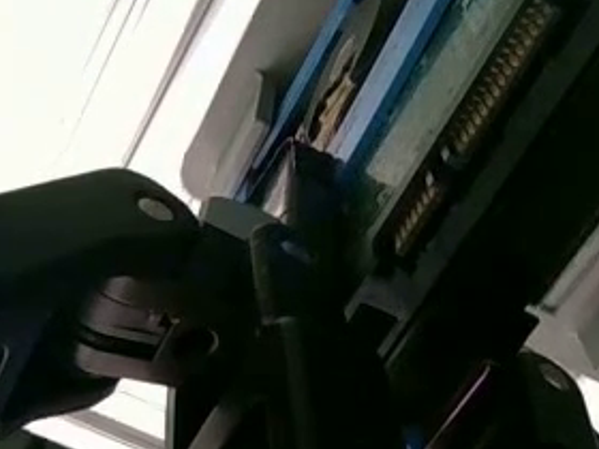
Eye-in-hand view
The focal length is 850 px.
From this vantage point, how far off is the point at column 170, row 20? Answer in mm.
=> about 260 mm
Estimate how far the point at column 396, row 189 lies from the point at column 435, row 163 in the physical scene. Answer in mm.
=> about 8 mm
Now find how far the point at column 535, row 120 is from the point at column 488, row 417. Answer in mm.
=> about 42 mm
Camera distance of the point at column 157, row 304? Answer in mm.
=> about 107 mm
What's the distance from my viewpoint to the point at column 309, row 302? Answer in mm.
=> about 106 mm
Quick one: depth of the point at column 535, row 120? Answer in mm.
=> about 100 mm
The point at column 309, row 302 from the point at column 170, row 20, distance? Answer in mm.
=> about 174 mm
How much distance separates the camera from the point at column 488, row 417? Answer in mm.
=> about 115 mm
